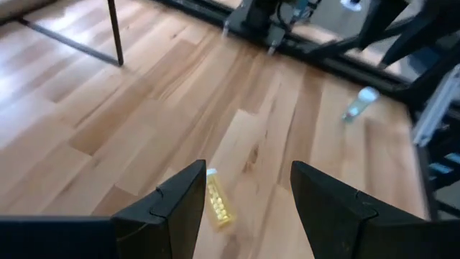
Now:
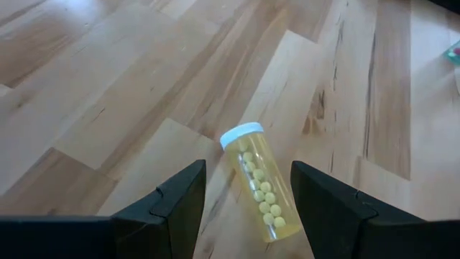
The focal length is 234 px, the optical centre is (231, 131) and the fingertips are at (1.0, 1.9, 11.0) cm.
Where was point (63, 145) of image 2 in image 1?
[119, 183]
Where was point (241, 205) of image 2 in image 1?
[206, 212]
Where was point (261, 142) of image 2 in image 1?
[216, 179]
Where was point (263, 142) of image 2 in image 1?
[217, 179]
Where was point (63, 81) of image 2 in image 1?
[116, 150]
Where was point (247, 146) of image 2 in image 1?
[210, 181]
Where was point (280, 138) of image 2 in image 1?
[228, 176]
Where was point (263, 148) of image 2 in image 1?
[217, 183]
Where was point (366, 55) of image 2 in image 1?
[287, 121]
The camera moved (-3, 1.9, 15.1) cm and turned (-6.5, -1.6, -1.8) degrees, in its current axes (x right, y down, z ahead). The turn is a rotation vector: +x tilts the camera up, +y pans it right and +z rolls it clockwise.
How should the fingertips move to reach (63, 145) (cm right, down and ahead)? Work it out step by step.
In image 1: (119, 183)
Lens distortion: small
Corrected for the turn = (119, 183) rotated by (6.5, 1.6, 1.8) degrees = (128, 152)
Shift in x = 128 - 63 = 65 px
Pixels from centre = 128 - 231 = -103 px
Depth = (focal length * move right - pixels from centre * move ahead) / shift = (234 * (-3) - (-103) * 15.1) / 65 = (-702 - (-1555.3)) / 65 = 853.3 / 65 = 13.1 cm
Right of the camera = (x - centre x) * depth / focal length = (63 - 231) * 13.1 / 234 = -9.4 cm
Down from the camera = (y - centre y) * depth / focal length = (145 - 131) * 13.1 / 234 = 0.8 cm
From the fingertips = (right, down, depth) - fingertips = (-9.4, 0.8, 13.1) - (1.0, 1.9, 11.0) = (-10.4, -1.1, 2.1) cm
Would closing now pinch that exact spot? no
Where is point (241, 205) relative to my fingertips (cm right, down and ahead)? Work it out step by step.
In image 1: (206, 212)
Lens distortion: small
Corrected for the turn = (206, 212) rotated by (6.5, 1.6, 1.8) degrees = (211, 182)
Shift in x = 211 - 241 = -30 px
Pixels from centre = 211 - 231 = -20 px
Depth = (focal length * move right - pixels from centre * move ahead) / shift = (234 * (-3) - (-20) * 15.1) / (-30) = (-702 - (-302)) / (-30) = -400 / (-30) = 13.3 cm
Right of the camera = (x - centre x) * depth / focal length = (241 - 231) * 13.3 / 234 = 0.6 cm
Down from the camera = (y - centre y) * depth / focal length = (205 - 131) * 13.3 / 234 = 4.2 cm
From the fingertips = (right, down, depth) - fingertips = (0.6, 4.2, 13.3) - (1.0, 1.9, 11.0) = (-0.4, 2.3, 2.3) cm
Would closing now pinch that exact spot? no
